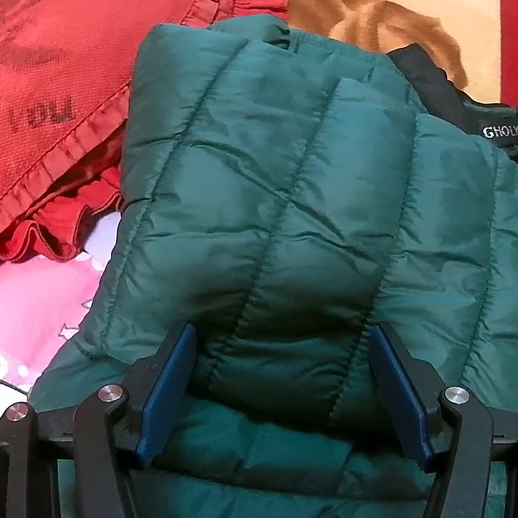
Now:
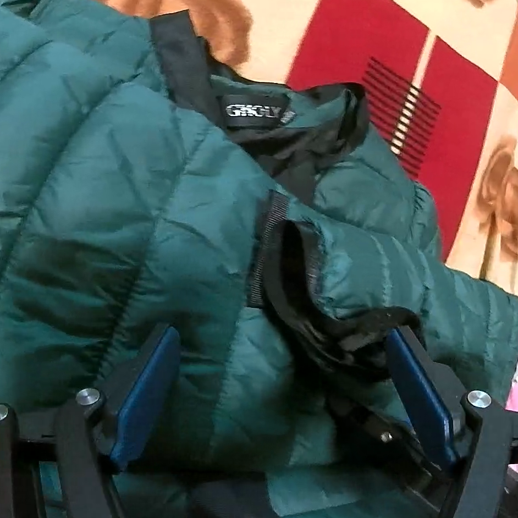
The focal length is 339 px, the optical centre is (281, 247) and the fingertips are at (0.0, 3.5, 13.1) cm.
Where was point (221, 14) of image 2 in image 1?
[432, 43]
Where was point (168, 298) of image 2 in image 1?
out of view
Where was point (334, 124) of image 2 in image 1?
out of view
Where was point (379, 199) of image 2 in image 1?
out of view
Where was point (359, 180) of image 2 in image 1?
out of view
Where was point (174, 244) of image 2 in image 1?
[507, 248]
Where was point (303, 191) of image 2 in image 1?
out of view
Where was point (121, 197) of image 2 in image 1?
[469, 212]
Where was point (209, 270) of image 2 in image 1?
out of view
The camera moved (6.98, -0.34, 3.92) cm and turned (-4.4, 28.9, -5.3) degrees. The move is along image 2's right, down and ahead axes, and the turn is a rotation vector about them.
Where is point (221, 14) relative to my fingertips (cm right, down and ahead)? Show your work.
In image 1: (432, 43)
Lens distortion: too large to triangulate
Depth by eye: about 22.1 cm
Right of the camera: about -4.8 cm
Down from the camera: about -18.7 cm
From the fingertips = (right, down, depth) - fingertips = (-4.8, -18.7, 22.1) - (0.0, 3.5, 13.1) = (-4.8, -22.2, 9.0) cm
Would closing now pinch that exact spot? no
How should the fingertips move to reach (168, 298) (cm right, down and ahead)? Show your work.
In image 1: out of view, so can't triangulate
Depth by eye: about 12.2 cm
Right of the camera: about -4.3 cm
Down from the camera: about 1.9 cm
From the fingertips = (right, down, depth) - fingertips = (-4.3, 1.9, 12.2) - (0.0, 3.5, 13.1) = (-4.3, -1.6, -0.9) cm
Would closing now pinch that exact spot? maybe
